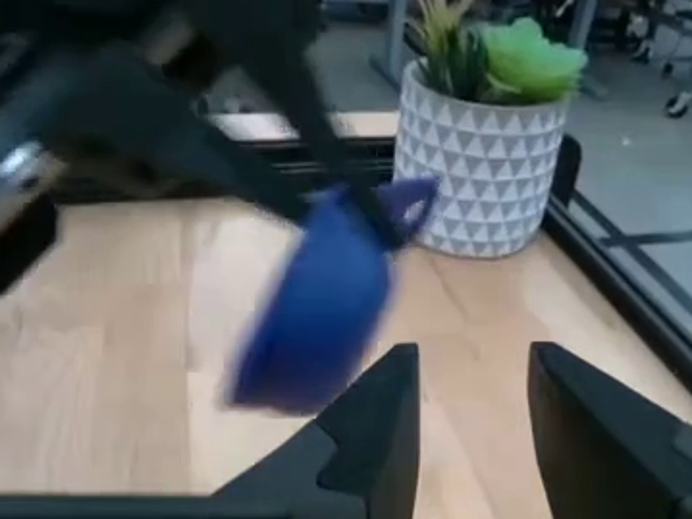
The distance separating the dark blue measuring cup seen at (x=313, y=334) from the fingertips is 4 cm.
